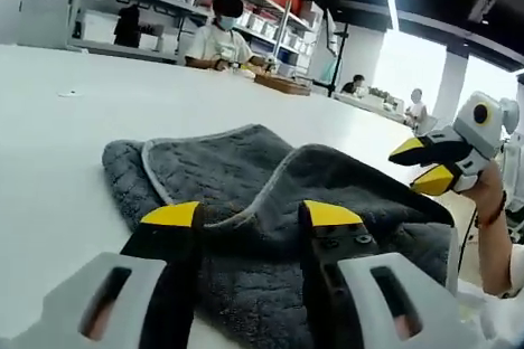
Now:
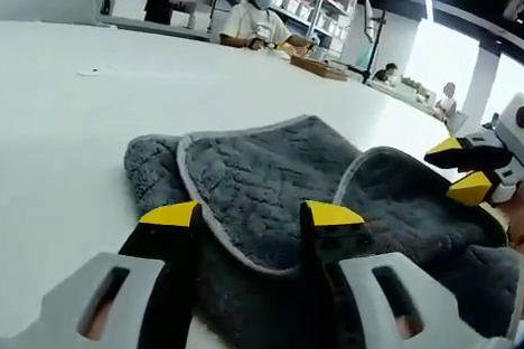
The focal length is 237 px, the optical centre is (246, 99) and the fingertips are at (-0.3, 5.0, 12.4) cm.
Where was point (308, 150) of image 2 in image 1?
[250, 151]
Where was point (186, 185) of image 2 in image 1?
[148, 174]
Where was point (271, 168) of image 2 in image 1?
[216, 164]
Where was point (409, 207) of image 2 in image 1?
[338, 192]
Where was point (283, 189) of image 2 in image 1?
[225, 179]
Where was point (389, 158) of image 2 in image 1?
[320, 153]
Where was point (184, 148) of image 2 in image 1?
[147, 149]
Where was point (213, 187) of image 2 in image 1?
[168, 176]
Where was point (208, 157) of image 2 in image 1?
[166, 157]
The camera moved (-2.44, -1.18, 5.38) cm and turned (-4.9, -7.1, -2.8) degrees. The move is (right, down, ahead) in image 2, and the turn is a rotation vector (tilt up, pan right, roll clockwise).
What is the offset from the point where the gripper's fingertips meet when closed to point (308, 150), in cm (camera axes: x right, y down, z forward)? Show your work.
Match in image 1: (250, 151)
Lens distortion: small
Corrected for the turn = (250, 151) rotated by (4.9, 7.1, 2.8) degrees = (277, 131)
Parallax in x = 277 − 308 = -31 px
Pixels from centre = 277 − 246 = 31 px
Depth = (focal length × move right − pixels from centre × move ahead) ÷ parallax = (237 × (-2.44) − 31 × 5.38) ÷ (-31) = (-578.28 − 166.78) ÷ (-31) = -745.06 ÷ (-31) = 24.0 cm
Right of the camera ≈ 6.5 cm
Down from the camera ≈ 5.4 cm
From the fingertips = (right, down, depth) − fingertips = (6.5, 5.4, 24.0) − (-0.3, 5.0, 12.4) = (6.8, 0.4, 11.6) cm
Between the fingers? no
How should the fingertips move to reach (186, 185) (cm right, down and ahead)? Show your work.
Match in image 1: (148, 174)
Lens distortion: too large to triangulate
Depth by eye ≈ 14.9 cm
Right of the camera ≈ -4.1 cm
Down from the camera ≈ 5.8 cm
From the fingertips = (right, down, depth) − fingertips = (-4.1, 5.8, 14.9) − (-0.3, 5.0, 12.4) = (-3.8, 0.8, 2.5) cm
Between the fingers? no
